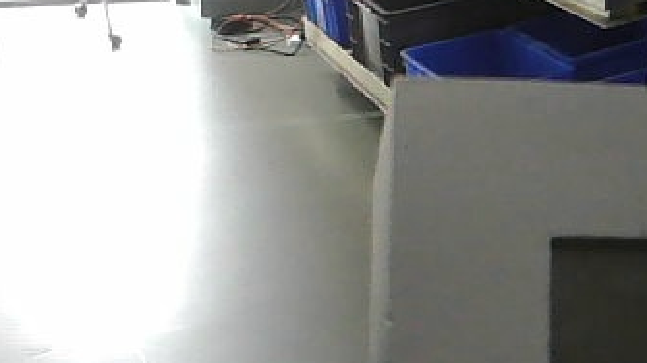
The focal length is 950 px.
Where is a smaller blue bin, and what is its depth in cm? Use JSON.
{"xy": [491, 55], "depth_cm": 266.4}
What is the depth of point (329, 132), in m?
2.988
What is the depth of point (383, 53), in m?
2.716
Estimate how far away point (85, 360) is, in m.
1.877
